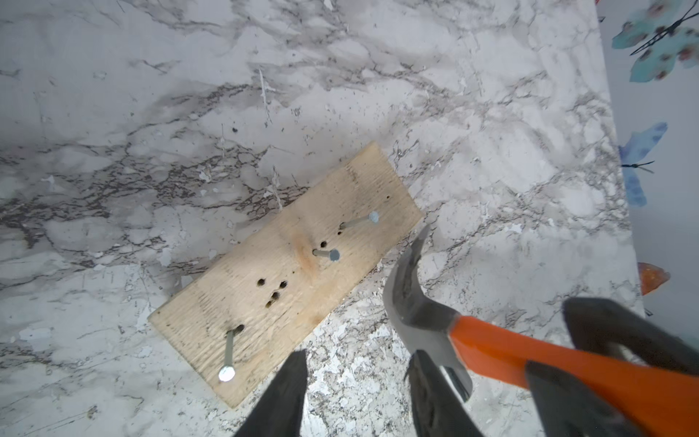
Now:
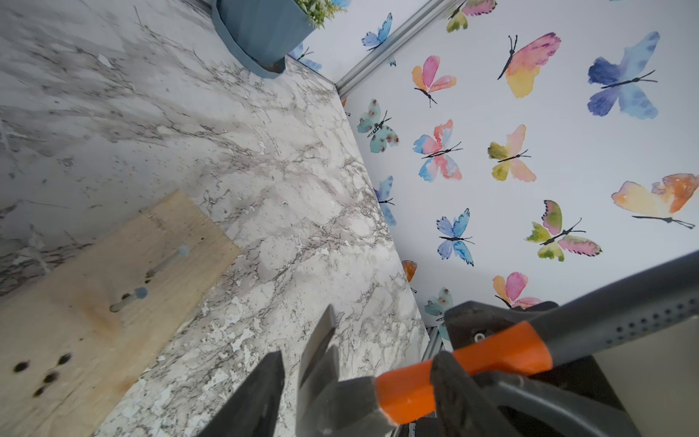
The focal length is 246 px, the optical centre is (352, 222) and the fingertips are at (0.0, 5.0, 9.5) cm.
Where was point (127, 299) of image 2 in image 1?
[324, 247]
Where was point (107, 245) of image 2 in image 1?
[315, 193]
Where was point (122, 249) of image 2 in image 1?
[325, 199]
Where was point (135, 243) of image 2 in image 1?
[334, 195]
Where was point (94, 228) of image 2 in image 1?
[309, 173]
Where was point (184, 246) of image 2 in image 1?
[373, 212]
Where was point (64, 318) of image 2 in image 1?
[285, 251]
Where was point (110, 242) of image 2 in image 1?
[317, 191]
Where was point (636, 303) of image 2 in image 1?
out of view
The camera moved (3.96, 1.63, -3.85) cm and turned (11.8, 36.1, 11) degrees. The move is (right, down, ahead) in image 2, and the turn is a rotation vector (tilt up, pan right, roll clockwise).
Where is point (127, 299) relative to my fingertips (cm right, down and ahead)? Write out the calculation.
Same point in image 1: (324, 247)
Lens distortion: small, but non-square pixels can throw off triangulation
Depth ≈ 17.3 cm
Right of the camera ≈ -15.9 cm
Down from the camera ≈ 5.1 cm
From the fingertips = (right, down, depth) - fingertips = (-15.9, 5.1, 17.3) - (0.0, 5.0, 9.5) = (-15.9, 0.1, 7.8) cm
Would the fingertips close on that exact spot? no
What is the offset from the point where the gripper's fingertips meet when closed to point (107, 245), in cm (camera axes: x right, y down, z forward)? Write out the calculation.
Same point in image 1: (315, 193)
Lens distortion: small, but non-square pixels can throw off triangulation
Depth ≈ 17.6 cm
Right of the camera ≈ -17.7 cm
Down from the camera ≈ 1.5 cm
From the fingertips = (right, down, depth) - fingertips = (-17.7, 1.5, 17.6) - (0.0, 5.0, 9.5) = (-17.7, -3.5, 8.1) cm
Would the fingertips close on that exact spot? no
